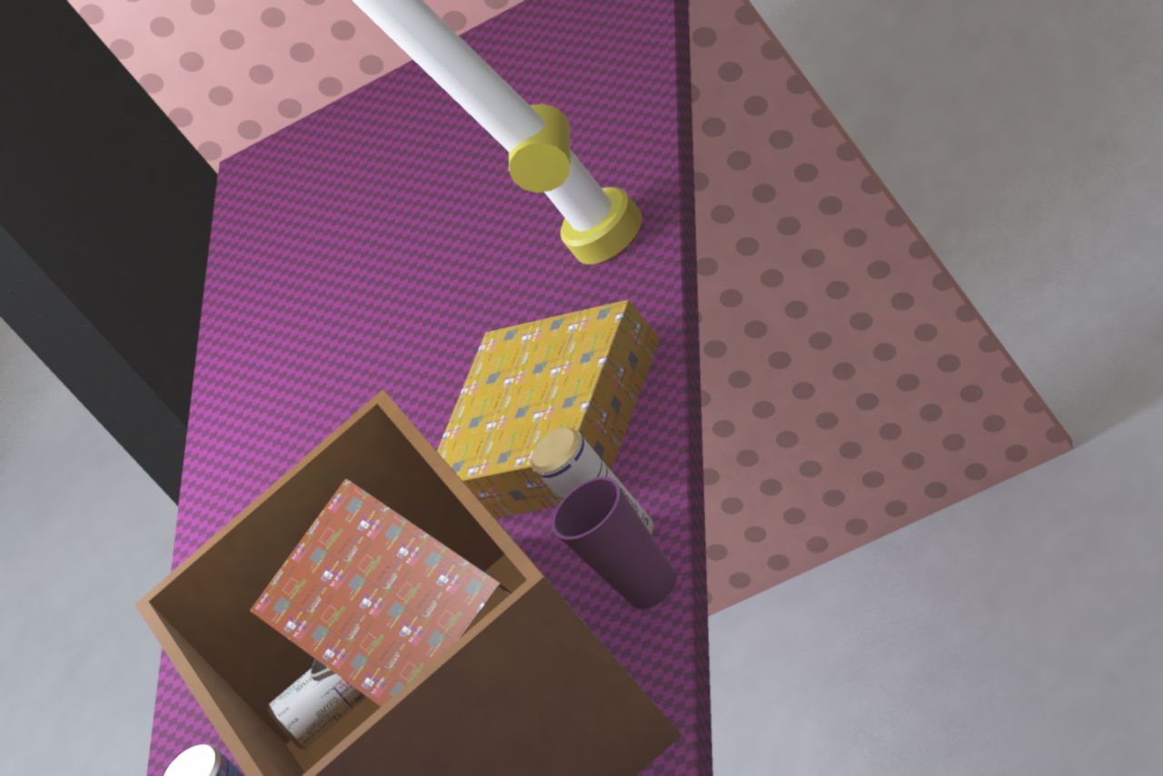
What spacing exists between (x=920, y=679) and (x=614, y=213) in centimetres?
99.6

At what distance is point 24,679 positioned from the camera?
5.912 metres

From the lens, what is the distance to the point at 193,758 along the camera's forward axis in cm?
364.0

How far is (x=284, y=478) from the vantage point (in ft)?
12.081

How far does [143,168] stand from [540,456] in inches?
68.82

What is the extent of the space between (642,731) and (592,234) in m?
0.726

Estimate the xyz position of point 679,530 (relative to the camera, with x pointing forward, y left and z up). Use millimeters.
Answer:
(3675, -89, -130)

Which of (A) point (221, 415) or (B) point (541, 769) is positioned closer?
(B) point (541, 769)

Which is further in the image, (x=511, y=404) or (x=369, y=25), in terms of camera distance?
(x=369, y=25)

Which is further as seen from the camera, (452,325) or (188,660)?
(452,325)

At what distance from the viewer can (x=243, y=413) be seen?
4239 millimetres

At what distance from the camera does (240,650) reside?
3728mm

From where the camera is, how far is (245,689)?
374.7cm

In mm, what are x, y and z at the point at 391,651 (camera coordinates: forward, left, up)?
(3468, 164, -226)

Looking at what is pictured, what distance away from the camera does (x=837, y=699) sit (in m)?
4.856

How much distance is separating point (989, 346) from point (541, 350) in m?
1.066

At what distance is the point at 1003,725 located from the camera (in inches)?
183.42
